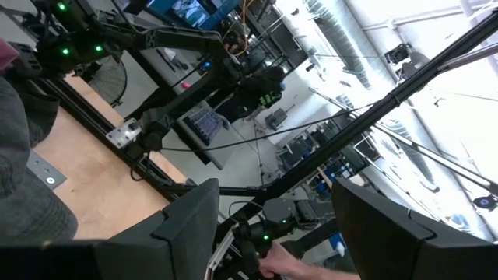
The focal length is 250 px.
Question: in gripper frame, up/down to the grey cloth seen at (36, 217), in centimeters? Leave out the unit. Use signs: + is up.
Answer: -10.0

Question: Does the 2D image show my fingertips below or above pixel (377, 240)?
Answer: above

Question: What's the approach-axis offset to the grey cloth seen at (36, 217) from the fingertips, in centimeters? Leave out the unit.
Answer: 11.1

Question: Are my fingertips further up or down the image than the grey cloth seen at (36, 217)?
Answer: up

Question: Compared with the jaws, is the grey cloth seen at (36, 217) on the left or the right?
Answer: left

